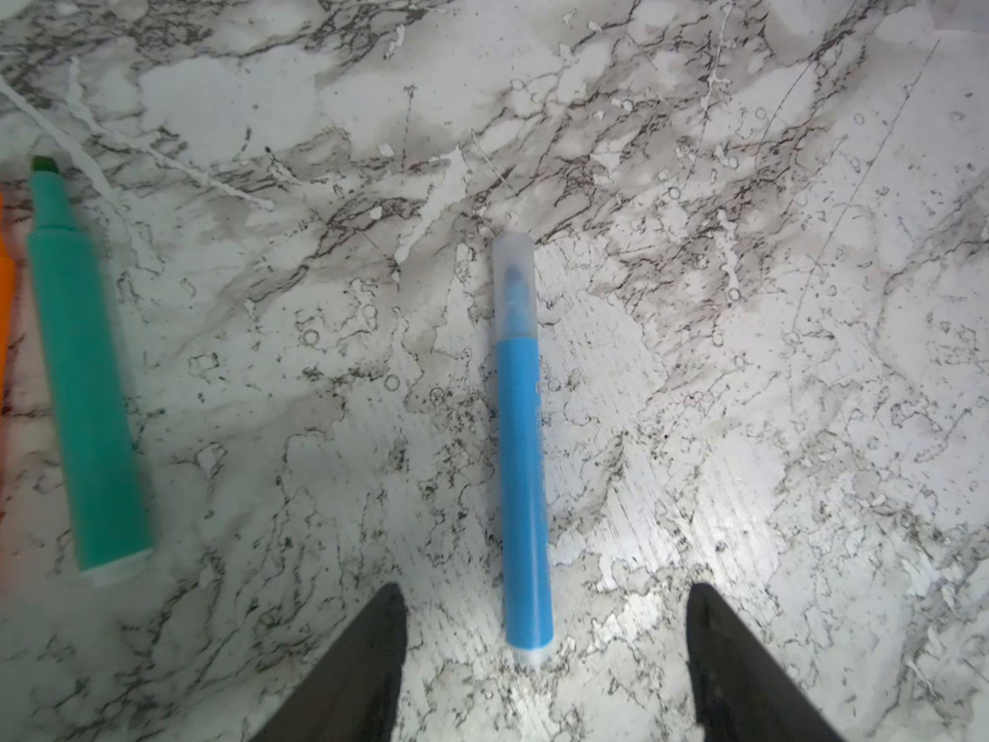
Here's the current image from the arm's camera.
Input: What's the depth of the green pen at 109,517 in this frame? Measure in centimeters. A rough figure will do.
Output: Approximately 13 cm.
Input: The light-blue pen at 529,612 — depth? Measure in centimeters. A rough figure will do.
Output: Approximately 15 cm.
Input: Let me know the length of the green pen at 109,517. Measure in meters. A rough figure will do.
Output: Approximately 0.12 m.
